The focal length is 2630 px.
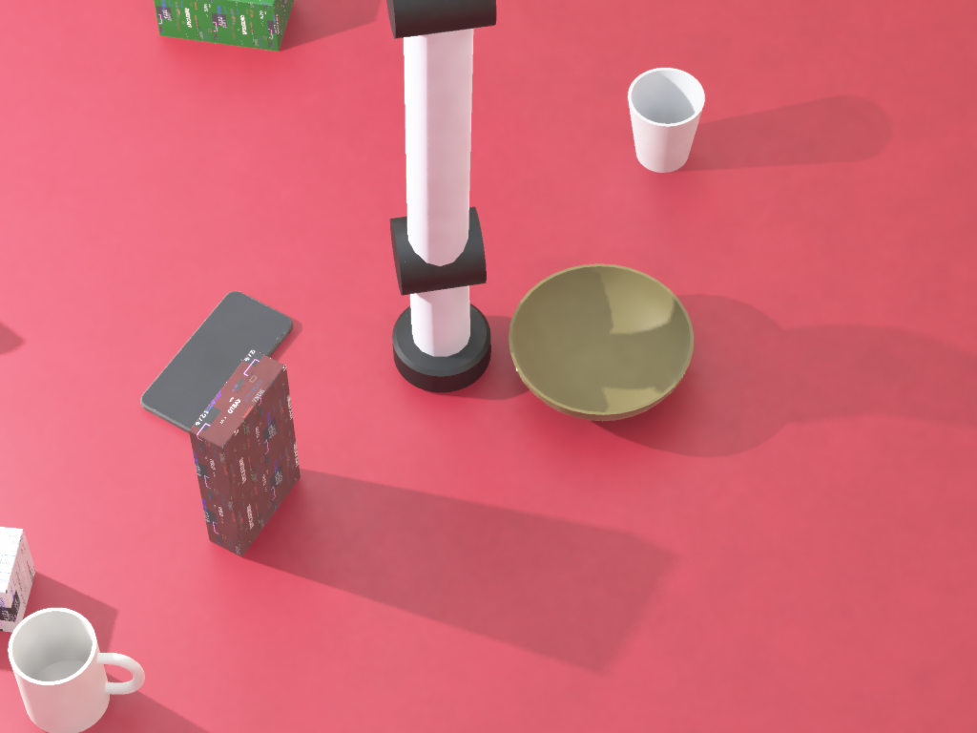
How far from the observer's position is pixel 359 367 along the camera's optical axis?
2.48 meters

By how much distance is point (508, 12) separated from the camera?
8.980ft

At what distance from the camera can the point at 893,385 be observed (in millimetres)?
2466

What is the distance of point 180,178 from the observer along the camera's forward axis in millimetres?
2615

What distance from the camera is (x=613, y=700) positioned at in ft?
7.48

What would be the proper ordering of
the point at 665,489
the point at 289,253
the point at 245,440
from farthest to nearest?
1. the point at 289,253
2. the point at 665,489
3. the point at 245,440

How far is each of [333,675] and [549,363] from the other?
1.244 ft

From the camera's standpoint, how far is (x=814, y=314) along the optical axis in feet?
8.24

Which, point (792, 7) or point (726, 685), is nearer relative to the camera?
point (726, 685)

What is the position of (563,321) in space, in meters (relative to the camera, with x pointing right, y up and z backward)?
(0.071, 0.043, -2.497)

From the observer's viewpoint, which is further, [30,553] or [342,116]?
[342,116]

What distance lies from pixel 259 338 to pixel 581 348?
30.5 cm

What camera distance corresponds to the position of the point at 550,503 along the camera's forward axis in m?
2.40

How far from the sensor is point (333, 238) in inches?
101.22

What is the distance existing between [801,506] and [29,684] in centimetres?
70.9

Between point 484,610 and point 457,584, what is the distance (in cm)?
3.6

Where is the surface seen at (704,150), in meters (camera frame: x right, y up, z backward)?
(0.216, 0.216, -2.630)
